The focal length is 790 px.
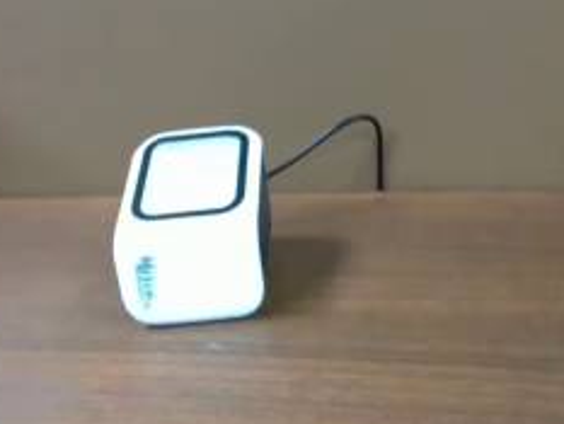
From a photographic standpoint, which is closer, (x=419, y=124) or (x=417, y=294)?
(x=417, y=294)

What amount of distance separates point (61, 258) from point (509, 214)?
0.339 metres

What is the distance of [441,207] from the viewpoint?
23.50 inches

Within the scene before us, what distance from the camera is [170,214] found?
0.495 m

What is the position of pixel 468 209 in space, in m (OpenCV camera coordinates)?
(0.143, -0.002, 0.586)

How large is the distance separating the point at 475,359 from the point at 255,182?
178 millimetres

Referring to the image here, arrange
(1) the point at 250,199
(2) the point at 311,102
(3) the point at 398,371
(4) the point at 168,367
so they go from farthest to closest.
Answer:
(2) the point at 311,102 > (1) the point at 250,199 > (4) the point at 168,367 > (3) the point at 398,371

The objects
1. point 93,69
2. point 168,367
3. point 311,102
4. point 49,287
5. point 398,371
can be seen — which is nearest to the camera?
point 398,371

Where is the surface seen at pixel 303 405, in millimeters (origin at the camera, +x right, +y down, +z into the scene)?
(12, 100, 406)

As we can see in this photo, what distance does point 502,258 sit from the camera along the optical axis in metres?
0.513

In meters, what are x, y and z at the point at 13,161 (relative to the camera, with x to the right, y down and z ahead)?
(-0.236, -0.045, 0.737)

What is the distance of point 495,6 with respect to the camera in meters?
0.549

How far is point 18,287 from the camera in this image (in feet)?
1.911

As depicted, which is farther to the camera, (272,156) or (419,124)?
(272,156)

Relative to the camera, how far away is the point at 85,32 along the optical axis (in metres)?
0.656

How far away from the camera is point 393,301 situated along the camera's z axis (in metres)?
0.484

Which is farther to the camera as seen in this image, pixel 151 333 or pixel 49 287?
pixel 49 287

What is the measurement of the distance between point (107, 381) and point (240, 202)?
0.130 metres

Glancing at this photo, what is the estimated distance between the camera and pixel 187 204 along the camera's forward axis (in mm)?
500

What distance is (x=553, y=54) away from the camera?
21.73 inches

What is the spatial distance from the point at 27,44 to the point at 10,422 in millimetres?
351

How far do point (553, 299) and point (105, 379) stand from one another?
0.266 meters

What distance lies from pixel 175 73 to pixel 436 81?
0.691ft
